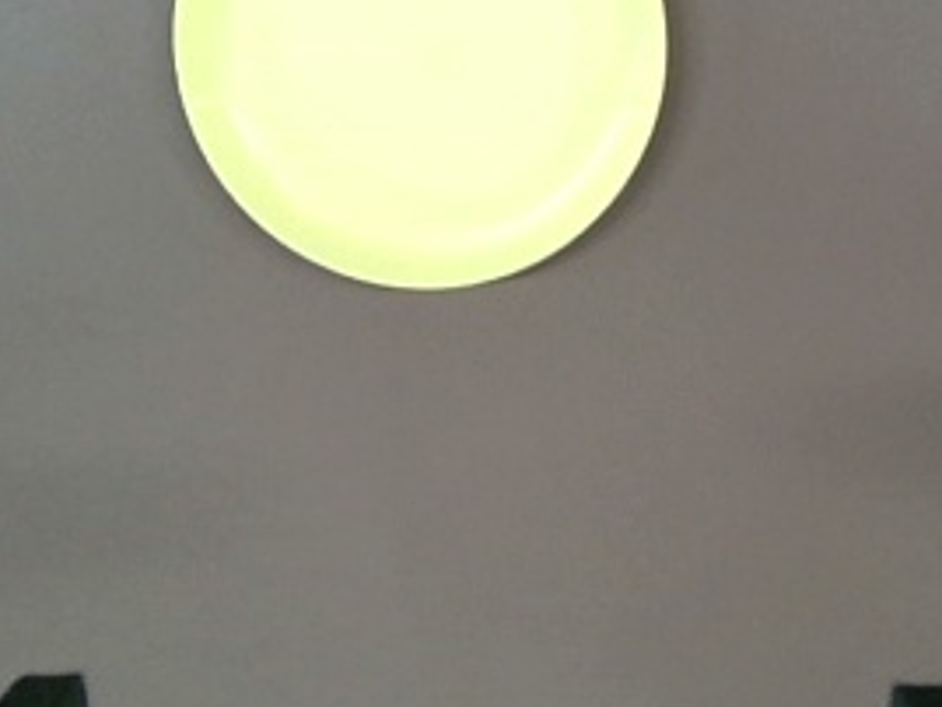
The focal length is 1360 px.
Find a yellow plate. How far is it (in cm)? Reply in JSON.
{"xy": [418, 12], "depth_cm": 51.6}
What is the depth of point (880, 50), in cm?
51.9
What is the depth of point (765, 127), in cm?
52.7
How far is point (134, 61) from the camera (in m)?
0.53
